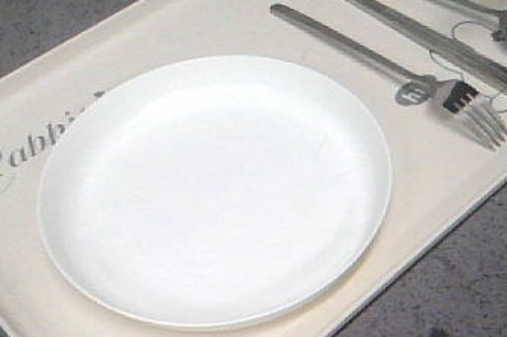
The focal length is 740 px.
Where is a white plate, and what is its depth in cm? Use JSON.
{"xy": [219, 187], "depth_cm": 40.3}
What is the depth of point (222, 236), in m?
0.383
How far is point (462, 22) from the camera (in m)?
0.473
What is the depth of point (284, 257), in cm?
37.2
